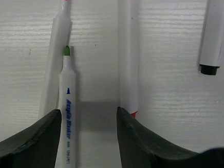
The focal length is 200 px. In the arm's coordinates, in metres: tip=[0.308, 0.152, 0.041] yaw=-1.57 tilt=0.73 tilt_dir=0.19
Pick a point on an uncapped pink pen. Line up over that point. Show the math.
Uncapped pink pen: pixel (56, 60)
Spot straight below the gripper: (92, 108)
Error right in the image ≈ -0.027 m
Error up in the image ≈ 0.038 m
Image right, in the arm's axes = (cos(yaw), sin(yaw)) = (cos(-1.57), sin(-1.57)) = (0.001, -1.000)
Image up, in the arm's axes = (-sin(yaw), cos(yaw)) = (1.000, 0.001)
Move = error right × image right + error up × image up = -0.027 × (0.001, -1.000) + 0.038 × (1.000, 0.001) = (0.038, 0.027) m
New position = tip + move = (0.308, 0.152) + (0.038, 0.027) = (0.346, 0.179) m
Length of the move = √(0.038² + 0.027²) = 0.047 m
Already lined up (within 0.02 m)? 0.047 ≥ 0.02, so no
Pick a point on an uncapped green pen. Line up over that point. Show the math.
Uncapped green pen: pixel (67, 117)
Spot straight below the gripper: (92, 108)
Error right in the image ≈ -0.019 m
Error up in the image ≈ -0.006 m
Image right, in the arm's axes = (cos(yaw), sin(yaw)) = (cos(-1.57), sin(-1.57)) = (0.001, -1.000)
Image up, in the arm's axes = (-sin(yaw), cos(yaw)) = (1.000, 0.001)
Move = error right × image right + error up × image up = -0.019 × (0.001, -1.000) + (-0.006) × (1.000, 0.001) = (-0.006, 0.019) m
New position = tip + move = (0.308, 0.152) + (-0.006, 0.019) = (0.302, 0.171) m
Length of the move = √((-0.006)² + 0.019²) = 0.01992 m
Already lined up (within 0.02 m)? 0.01992 < 0.02, so yes
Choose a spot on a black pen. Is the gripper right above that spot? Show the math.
Black pen: pixel (217, 14)
Spot straight below the gripper: (92, 108)
Error right in the image ≈ 0.087 m
Error up in the image ≈ 0.069 m
Image right, in the arm's axes = (cos(yaw), sin(yaw)) = (cos(-1.57), sin(-1.57)) = (0.001, -1.000)
Image up, in the arm's axes = (-sin(yaw), cos(yaw)) = (1.000, 0.001)
Move = error right × image right + error up × image up = 0.087 × (0.001, -1.000) + 0.069 × (1.000, 0.001) = (0.069, -0.087) m
New position = tip + move = (0.308, 0.152) + (0.069, -0.087) = (0.377, 0.065) m
Length of the move = √(0.069² + (-0.087)²) = 0.111 m
Lined up (within 0.02 m)? 0.111 ≥ 0.02, so no
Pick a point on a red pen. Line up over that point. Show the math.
Red pen: pixel (128, 39)
Spot straight below the gripper: (92, 108)
Error right in the image ≈ 0.028 m
Error up in the image ≈ 0.053 m
Image right, in the arm's axes = (cos(yaw), sin(yaw)) = (cos(-1.57), sin(-1.57)) = (0.001, -1.000)
Image up, in the arm's axes = (-sin(yaw), cos(yaw)) = (1.000, 0.001)
Move = error right × image right + error up × image up = 0.028 × (0.001, -1.000) + 0.053 × (1.000, 0.001) = (0.053, -0.028) m
New position = tip + move = (0.308, 0.152) + (0.053, -0.028) = (0.361, 0.124) m
Length of the move = √(0.053² + (-0.028)²) = 0.060 m
Already lined up (within 0.02 m)? 0.060 ≥ 0.02, so no
